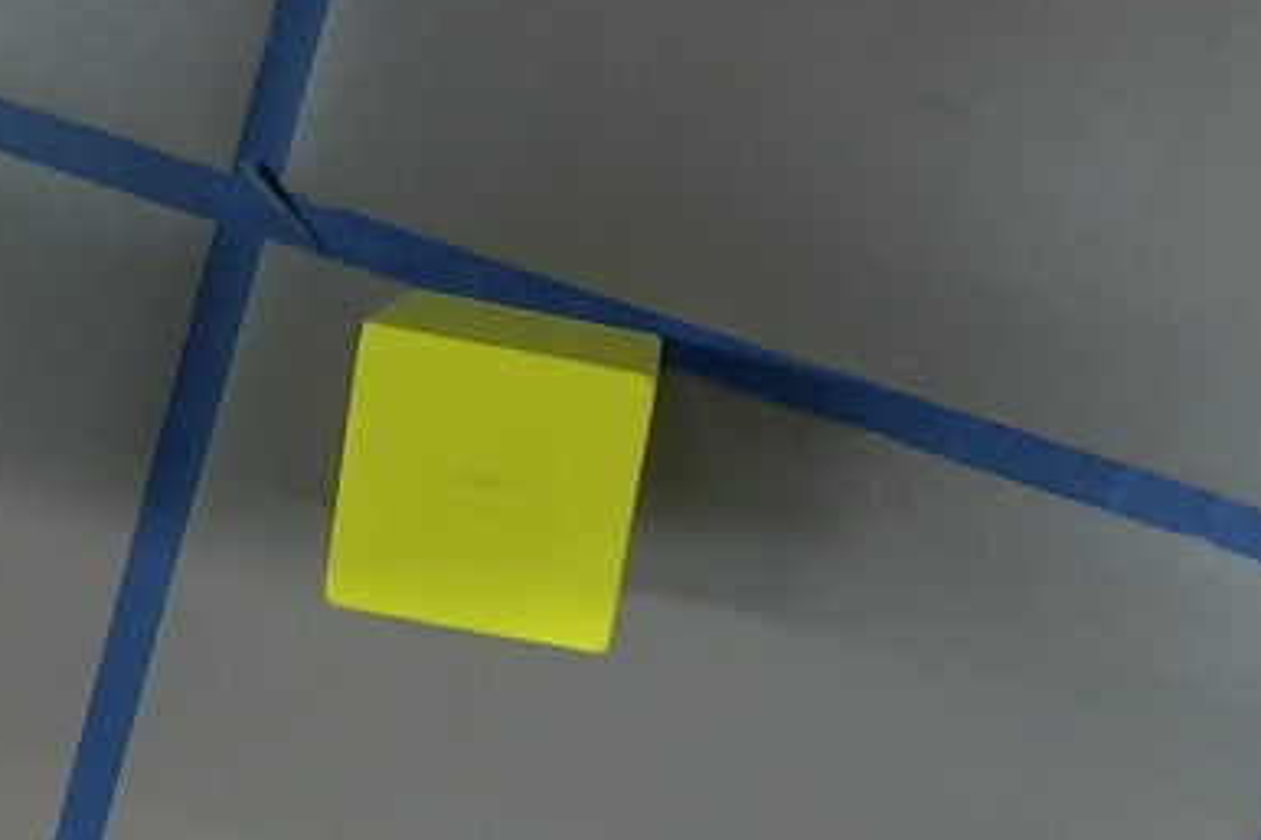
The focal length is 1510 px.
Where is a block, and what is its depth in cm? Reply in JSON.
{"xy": [498, 420], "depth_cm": 23.8}
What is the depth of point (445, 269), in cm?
28.9
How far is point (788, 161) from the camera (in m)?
0.283
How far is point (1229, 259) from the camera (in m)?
0.282
